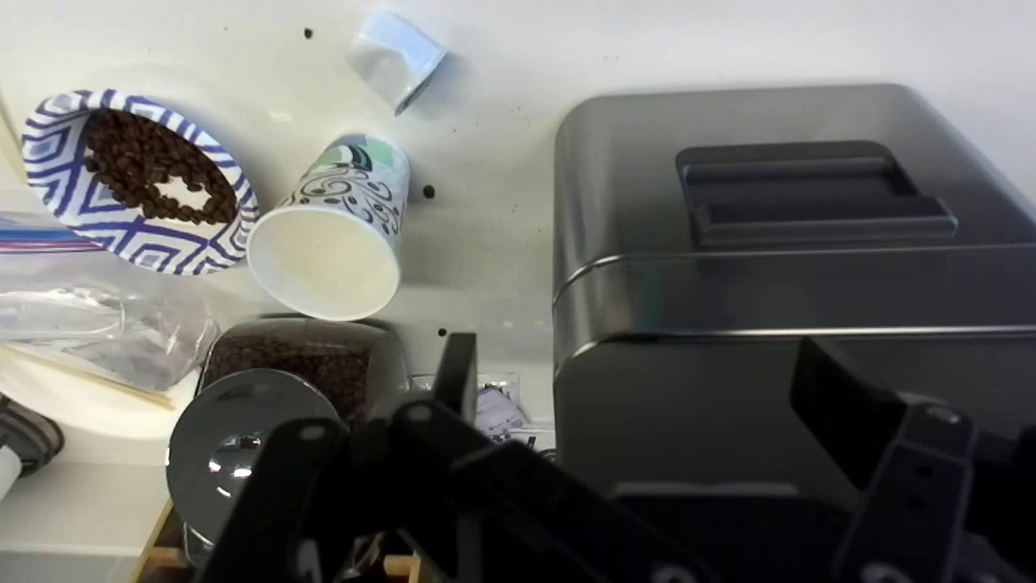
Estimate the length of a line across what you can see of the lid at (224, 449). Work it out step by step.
Real size ~ 11.8 cm
Opposite edges: (173, 501), (298, 377)
Apparent size = sqrt((298 - 173)**2 + (501 - 377)**2) = 176 px
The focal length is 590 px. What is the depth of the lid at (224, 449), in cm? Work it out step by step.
Depth = focal length * real size / apparent size = 590 * 11.8 / 176 = 39.6 cm
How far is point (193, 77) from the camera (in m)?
0.383
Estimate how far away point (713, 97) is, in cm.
37.0
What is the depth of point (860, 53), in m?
0.360
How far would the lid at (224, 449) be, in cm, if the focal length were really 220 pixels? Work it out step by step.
Depth = focal length * real size / apparent size = 220 * 11.8 / 176 = 14.8 cm
